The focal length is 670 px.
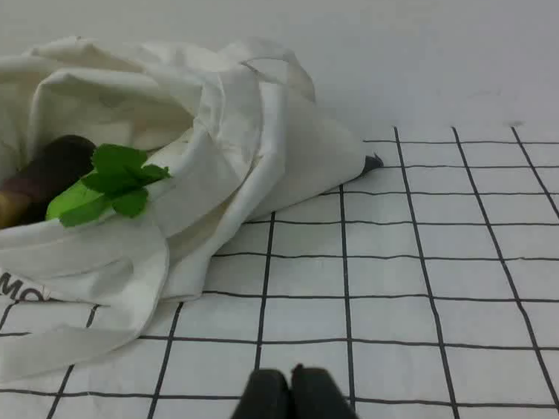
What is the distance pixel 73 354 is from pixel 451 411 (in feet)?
0.629

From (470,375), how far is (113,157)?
0.217m

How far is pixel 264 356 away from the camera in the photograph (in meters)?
0.351

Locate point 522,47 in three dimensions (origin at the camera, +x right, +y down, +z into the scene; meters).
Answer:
(0.196, -0.131, 0.563)

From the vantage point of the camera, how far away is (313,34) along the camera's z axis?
550 mm

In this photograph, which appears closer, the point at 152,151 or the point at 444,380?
the point at 444,380

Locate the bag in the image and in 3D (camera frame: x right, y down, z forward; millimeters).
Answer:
(224, 127), at (-32, -47, 391)

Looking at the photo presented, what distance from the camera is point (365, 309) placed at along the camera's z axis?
0.387 meters

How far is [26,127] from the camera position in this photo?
0.444 metres

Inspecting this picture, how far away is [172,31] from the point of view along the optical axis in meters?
0.546

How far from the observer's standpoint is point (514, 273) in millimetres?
424

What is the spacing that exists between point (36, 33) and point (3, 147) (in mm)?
165

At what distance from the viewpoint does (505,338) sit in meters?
0.374

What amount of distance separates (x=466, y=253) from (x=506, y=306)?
0.053m

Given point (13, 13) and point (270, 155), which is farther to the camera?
point (13, 13)

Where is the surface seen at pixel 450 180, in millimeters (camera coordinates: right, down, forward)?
(130, -22, 517)

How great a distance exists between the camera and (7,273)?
380 mm

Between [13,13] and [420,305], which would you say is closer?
[420,305]
